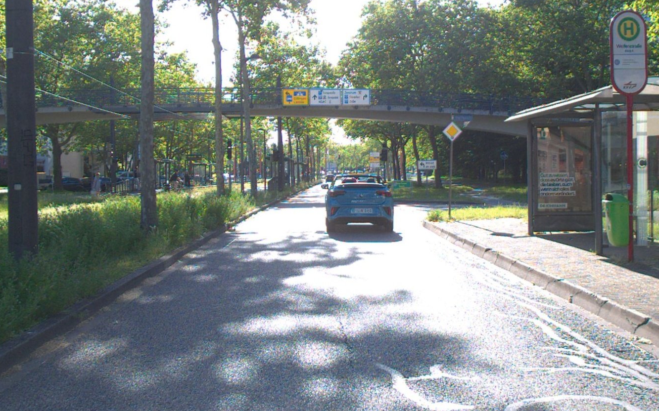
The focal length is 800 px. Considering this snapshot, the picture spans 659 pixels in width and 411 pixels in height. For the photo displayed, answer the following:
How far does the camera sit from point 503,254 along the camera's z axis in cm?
1366

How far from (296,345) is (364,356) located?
2.46 feet

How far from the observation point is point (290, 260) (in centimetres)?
1415

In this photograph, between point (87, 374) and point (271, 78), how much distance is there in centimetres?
5462

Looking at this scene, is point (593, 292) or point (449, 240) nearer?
point (593, 292)

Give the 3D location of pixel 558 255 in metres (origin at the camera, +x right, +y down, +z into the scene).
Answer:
(3.68, 0.76, 12.88)

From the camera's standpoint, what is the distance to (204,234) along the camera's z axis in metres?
17.5

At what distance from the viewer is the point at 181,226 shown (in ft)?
51.2

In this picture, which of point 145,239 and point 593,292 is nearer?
point 593,292

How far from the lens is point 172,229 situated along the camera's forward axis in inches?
615

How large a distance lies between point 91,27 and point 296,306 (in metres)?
67.9

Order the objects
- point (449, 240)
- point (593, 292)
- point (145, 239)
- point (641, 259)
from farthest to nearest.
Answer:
point (449, 240) > point (145, 239) > point (641, 259) > point (593, 292)

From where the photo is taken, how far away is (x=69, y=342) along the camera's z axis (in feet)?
23.8

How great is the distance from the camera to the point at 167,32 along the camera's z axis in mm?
63196

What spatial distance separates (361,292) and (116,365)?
4.56m

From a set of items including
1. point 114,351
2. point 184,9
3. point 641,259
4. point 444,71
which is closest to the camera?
point 114,351

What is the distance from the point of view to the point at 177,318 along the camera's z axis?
840cm

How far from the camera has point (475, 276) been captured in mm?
11815

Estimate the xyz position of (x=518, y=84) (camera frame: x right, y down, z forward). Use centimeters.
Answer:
(1669, -1018, 7018)

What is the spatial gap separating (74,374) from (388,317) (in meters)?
3.45

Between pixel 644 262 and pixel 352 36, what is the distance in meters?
58.1

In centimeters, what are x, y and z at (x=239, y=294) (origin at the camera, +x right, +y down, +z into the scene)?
(-113, 106, 1007)

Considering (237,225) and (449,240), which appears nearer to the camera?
(449,240)
